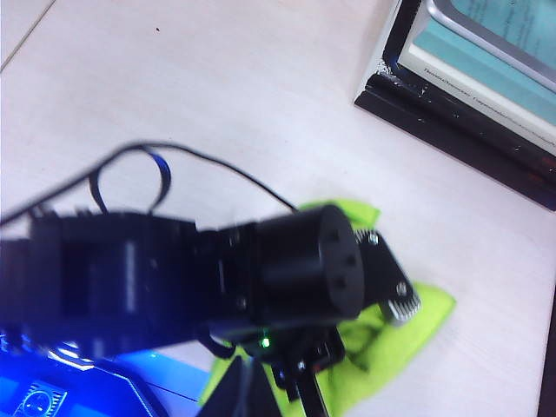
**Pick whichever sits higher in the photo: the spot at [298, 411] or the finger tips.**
the finger tips

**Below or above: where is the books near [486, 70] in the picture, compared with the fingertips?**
above

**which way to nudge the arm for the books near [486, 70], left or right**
right

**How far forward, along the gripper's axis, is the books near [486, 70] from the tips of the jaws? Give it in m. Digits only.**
0.361

